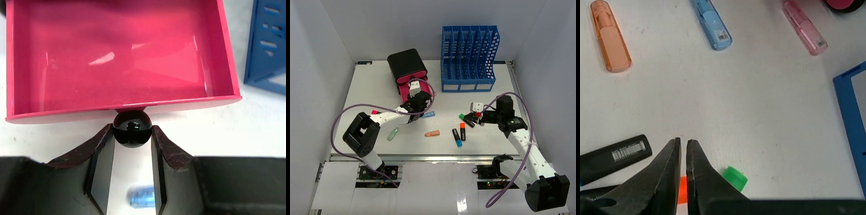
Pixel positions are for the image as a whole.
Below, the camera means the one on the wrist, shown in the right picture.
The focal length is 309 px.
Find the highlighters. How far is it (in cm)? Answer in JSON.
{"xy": [594, 162], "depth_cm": 28.5}
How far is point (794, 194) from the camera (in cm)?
35.4
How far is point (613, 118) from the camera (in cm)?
31.7
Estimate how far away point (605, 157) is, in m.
0.290
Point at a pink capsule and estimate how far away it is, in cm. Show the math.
Pixel: (805, 27)
Edge pixels: (785, 1), (821, 52)
Size in the image = sqrt((821 - 785)**2 + (52 - 1)**2) = 62 px
Physical size ~ 8.6 cm
Distance from the camera = focal length * physical size / size in the image = 309 * 8.6 / 62 = 42.9 cm
